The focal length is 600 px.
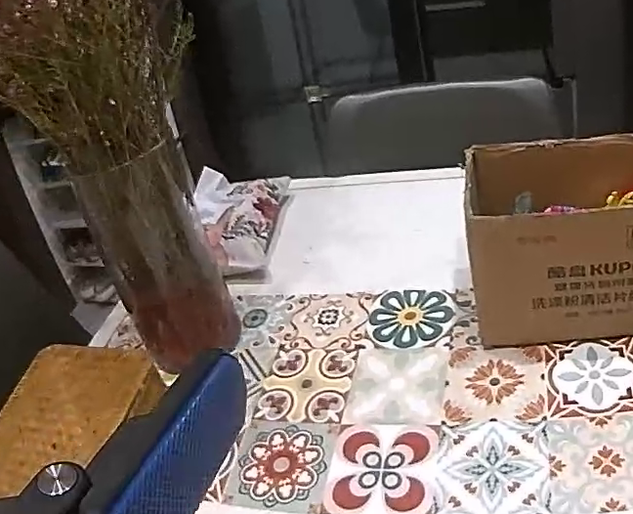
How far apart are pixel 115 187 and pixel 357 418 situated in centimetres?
30.1

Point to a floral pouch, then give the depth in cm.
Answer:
(251, 223), 79.6 cm

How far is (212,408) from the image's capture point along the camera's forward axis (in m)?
0.11

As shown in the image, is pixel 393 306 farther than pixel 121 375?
Yes

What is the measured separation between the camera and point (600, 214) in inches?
17.61

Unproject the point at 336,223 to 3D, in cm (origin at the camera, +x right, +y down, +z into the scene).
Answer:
(2.8, -4.6, 83.7)

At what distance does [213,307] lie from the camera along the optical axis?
64.8cm

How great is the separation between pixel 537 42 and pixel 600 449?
3289mm

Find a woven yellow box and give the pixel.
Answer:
[56,418]

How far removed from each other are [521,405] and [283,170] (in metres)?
1.69

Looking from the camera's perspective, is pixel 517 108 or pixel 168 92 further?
pixel 517 108

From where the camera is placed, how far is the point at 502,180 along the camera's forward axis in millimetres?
604

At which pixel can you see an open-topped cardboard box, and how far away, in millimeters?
(598, 262), 474 millimeters

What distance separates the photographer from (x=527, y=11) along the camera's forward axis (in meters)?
3.12

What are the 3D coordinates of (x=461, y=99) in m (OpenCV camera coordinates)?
(0.218, -0.242, 0.878)

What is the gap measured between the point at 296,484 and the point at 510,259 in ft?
0.89

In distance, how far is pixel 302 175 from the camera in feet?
6.85

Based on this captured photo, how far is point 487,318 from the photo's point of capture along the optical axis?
0.54m

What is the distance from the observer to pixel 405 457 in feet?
1.60

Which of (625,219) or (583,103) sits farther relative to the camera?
(583,103)
